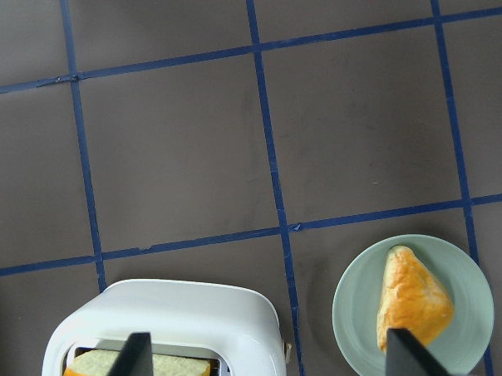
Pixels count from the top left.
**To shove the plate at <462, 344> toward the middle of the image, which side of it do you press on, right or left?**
right

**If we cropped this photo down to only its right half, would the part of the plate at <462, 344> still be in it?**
yes

